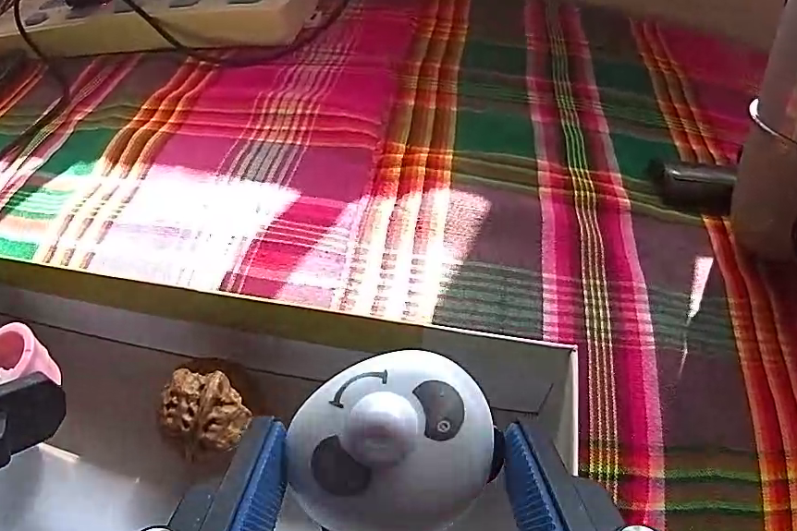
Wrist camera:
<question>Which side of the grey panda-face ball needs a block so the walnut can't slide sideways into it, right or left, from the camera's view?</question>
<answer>left</answer>
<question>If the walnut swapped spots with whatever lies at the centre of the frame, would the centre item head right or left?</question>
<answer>left</answer>
